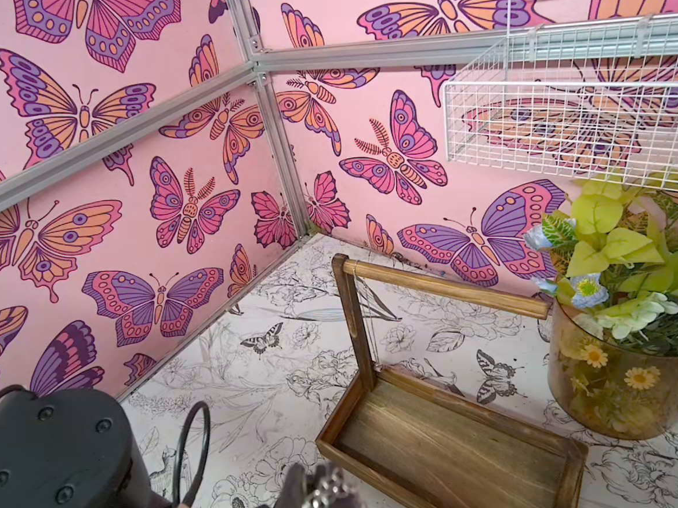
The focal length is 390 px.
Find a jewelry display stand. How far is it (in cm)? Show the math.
Position in the image: (446, 460)
Opposite edges: (340, 399), (586, 457)
Size in pixels = √((586 - 340)² + (457 - 399)²) = 253 px
True size ≈ 31.9 cm
Distance from the camera = focal length · true size / size in pixels = 390 · 31.9 / 253 = 49.2 cm
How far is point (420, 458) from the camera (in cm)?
53.1
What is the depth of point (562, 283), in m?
0.437
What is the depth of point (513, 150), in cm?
58.1
